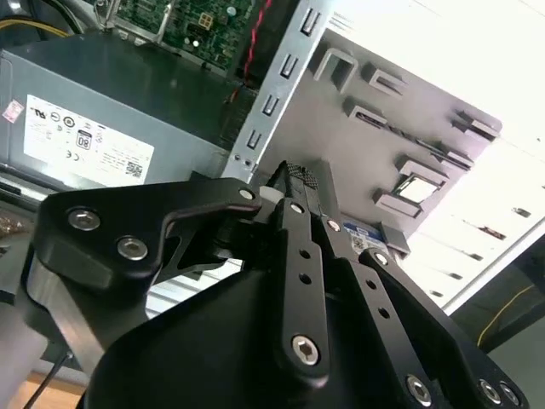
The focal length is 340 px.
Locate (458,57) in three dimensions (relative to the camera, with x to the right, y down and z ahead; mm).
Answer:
(181, -140, 322)

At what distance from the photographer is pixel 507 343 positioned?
5.740ft

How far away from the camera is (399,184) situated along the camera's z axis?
1.271 ft

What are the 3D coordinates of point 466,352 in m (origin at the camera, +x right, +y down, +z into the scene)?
(0.050, 0.038, 0.086)

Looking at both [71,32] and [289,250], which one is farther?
[71,32]

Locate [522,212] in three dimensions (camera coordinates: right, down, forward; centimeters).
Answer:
(31.1, 1.2, 41.3)

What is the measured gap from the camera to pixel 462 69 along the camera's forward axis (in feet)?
1.07

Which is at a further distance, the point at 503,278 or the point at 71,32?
the point at 503,278

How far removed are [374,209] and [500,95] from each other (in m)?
0.17

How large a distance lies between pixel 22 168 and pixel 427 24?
352 millimetres

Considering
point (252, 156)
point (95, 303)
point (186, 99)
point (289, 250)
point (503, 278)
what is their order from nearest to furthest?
point (95, 303), point (289, 250), point (252, 156), point (186, 99), point (503, 278)

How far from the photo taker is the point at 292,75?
0.560ft

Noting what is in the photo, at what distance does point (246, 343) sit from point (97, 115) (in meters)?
0.19

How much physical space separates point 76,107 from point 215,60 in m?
0.15

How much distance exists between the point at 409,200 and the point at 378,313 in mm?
343

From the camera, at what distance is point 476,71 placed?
328mm

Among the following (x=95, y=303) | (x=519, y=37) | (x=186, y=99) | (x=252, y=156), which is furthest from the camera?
(x=519, y=37)

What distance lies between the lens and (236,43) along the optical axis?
0.31 m

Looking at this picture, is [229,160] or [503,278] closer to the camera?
[229,160]

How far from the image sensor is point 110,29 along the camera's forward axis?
0.28 metres

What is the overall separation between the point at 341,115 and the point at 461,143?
13.5 centimetres

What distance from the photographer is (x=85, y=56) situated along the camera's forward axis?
22.5 cm

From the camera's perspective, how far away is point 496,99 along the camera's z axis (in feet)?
1.12
